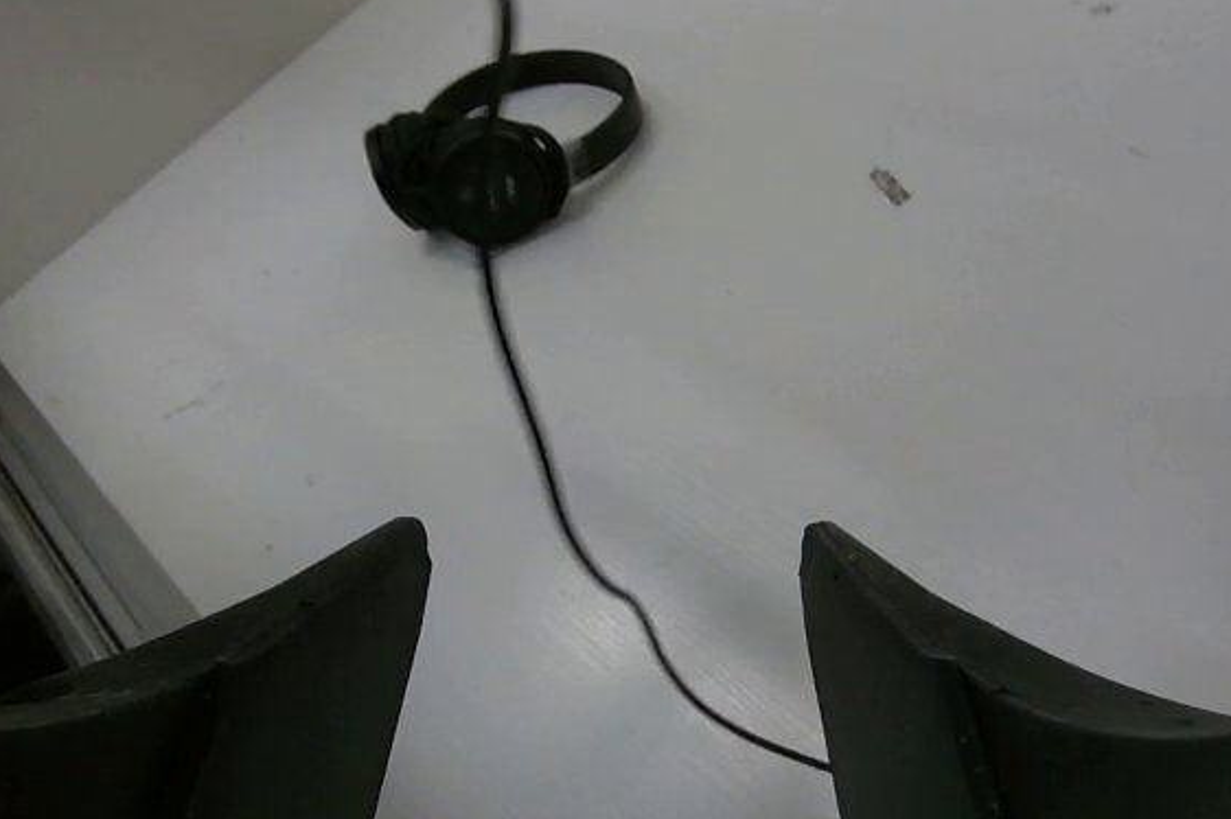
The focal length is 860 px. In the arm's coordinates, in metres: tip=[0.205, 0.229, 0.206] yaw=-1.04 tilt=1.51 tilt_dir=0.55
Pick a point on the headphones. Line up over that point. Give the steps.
Headphones: pixel (428, 156)
Spot straight below the gripper: (801, 798)
Offset right in the image ≈ -0.164 m
Offset up in the image ≈ 0.337 m
Image right, in the arm's axes = (cos(yaw), sin(yaw)) = (cos(-1.04), sin(-1.04)) = (0.506, -0.862)
Image up, in the arm's axes = (-sin(yaw), cos(yaw)) = (0.862, 0.506)
Move = offset right × image right + offset up × image up = -0.164 × (0.506, -0.862) + 0.337 × (0.862, 0.506) = (0.208, 0.312) m
New position = tip + move = (0.205, 0.229) + (0.208, 0.312) = (0.413, 0.541) m
Distance to move = √(0.208² + 0.312²) = 0.375 m
Lined up before the move (within 0.02 m)? 0.375 ≥ 0.02, so no
